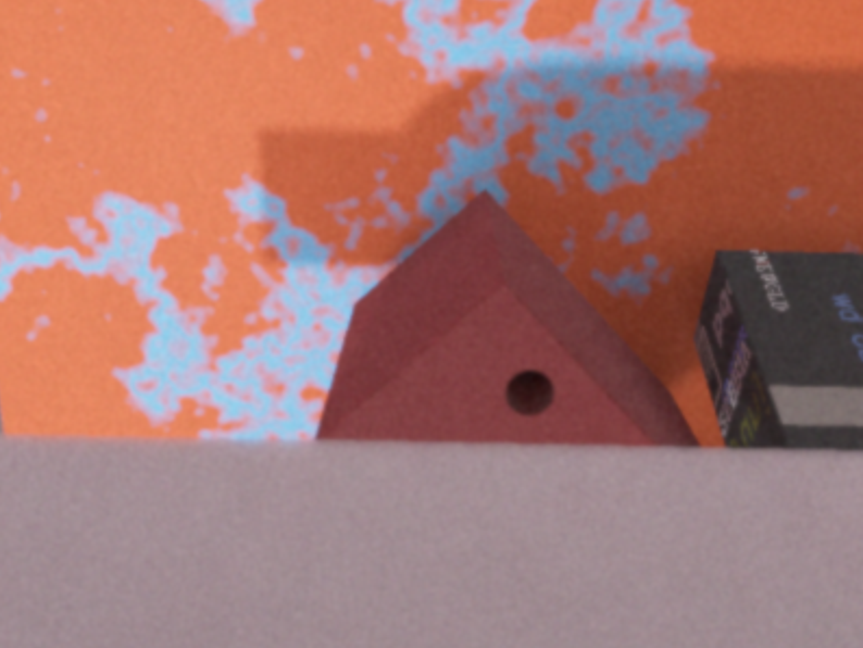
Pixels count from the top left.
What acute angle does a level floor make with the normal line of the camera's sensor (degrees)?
70
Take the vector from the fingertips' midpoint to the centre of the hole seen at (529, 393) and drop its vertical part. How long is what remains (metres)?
0.019
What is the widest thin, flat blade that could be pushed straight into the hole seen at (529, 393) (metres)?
0.008
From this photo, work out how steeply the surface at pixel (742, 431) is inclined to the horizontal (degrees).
90
